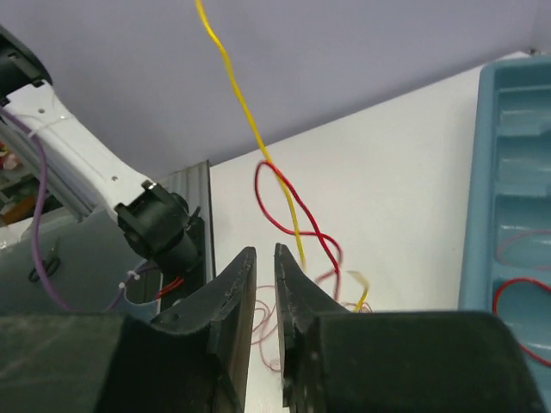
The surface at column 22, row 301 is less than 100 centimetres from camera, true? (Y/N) Y
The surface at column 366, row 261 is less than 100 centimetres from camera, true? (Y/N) Y
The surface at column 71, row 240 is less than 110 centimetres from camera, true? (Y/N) Y
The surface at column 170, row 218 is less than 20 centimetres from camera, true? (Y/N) N
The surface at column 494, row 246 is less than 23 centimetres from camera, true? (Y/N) N
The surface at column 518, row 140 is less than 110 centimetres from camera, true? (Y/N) Y
